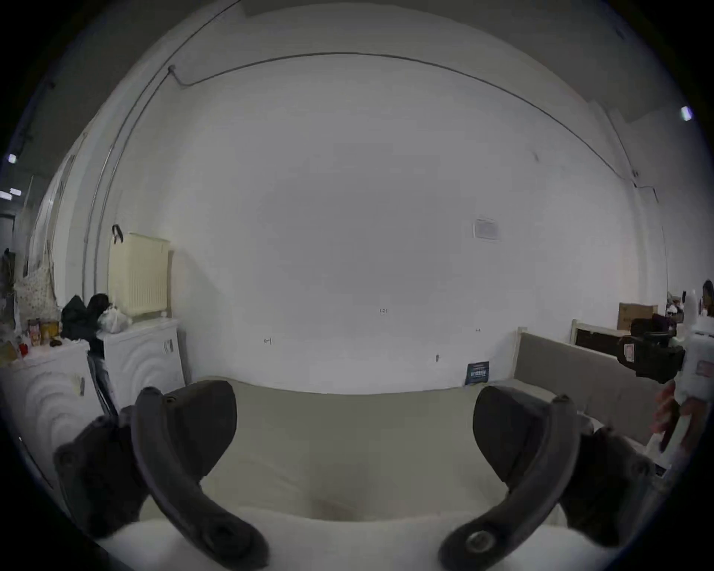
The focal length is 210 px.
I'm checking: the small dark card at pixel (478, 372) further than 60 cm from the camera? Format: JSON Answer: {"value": true}
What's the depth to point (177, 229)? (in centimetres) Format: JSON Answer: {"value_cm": 107.9}
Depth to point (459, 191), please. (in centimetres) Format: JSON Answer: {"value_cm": 112.4}
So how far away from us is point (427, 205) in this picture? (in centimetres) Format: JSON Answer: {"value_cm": 112.1}
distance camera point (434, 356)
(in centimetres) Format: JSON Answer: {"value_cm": 113.2}
